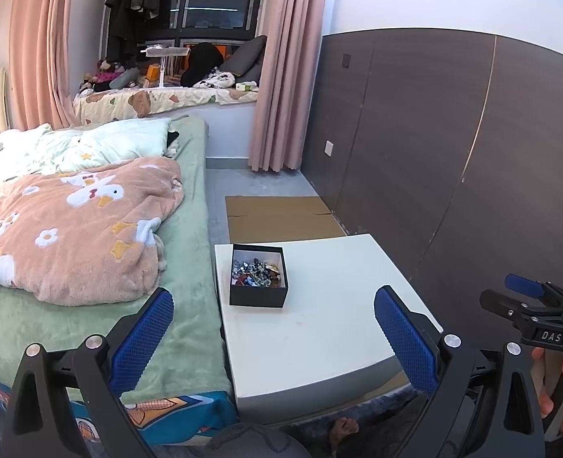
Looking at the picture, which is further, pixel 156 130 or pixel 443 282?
pixel 156 130

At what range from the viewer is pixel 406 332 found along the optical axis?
0.274ft

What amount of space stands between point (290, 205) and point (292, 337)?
1304mm

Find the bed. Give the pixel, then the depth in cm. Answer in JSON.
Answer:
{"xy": [80, 316], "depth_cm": 34.8}

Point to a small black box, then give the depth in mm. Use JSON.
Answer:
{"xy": [259, 298], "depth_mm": 458}

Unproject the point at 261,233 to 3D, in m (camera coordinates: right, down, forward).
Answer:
(-0.111, 0.026, 1.397)

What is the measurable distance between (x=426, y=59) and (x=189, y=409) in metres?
1.318

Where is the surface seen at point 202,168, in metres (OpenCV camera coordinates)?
(-0.314, -0.239, 0.957)

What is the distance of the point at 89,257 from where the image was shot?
379 millimetres

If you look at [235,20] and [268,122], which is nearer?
[268,122]

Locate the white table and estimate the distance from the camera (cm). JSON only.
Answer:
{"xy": [326, 325], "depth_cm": 45.9}

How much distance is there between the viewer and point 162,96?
1.534 meters

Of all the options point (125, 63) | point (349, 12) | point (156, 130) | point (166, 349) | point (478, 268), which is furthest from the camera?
point (125, 63)

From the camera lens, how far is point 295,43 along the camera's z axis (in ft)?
4.637

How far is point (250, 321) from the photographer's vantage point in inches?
17.44

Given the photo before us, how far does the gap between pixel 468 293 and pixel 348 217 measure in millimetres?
882

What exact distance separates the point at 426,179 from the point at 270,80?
1.254 metres

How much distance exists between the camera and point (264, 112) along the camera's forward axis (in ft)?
5.498

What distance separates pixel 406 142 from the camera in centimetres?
97.7

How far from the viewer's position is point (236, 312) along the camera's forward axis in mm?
453
